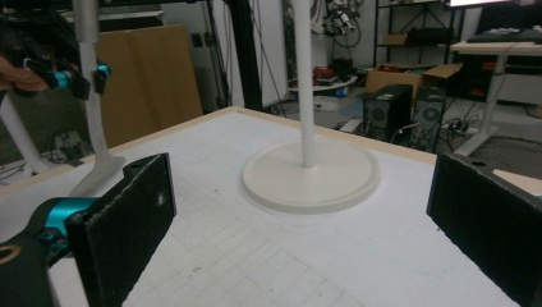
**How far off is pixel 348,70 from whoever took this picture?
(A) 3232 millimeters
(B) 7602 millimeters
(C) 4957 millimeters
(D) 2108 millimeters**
A

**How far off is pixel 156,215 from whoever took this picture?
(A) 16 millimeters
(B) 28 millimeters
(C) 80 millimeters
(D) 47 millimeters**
C

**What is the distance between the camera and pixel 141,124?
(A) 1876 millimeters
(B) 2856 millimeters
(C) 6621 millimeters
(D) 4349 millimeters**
A

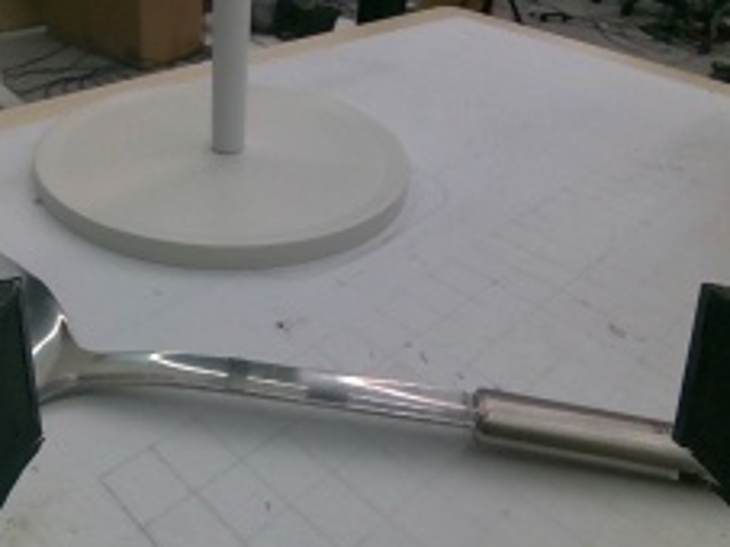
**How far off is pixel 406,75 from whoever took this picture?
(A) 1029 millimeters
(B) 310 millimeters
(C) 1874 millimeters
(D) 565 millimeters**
D

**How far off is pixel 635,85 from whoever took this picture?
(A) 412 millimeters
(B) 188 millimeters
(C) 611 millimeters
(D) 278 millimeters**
C

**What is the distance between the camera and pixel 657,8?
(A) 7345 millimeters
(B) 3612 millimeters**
B

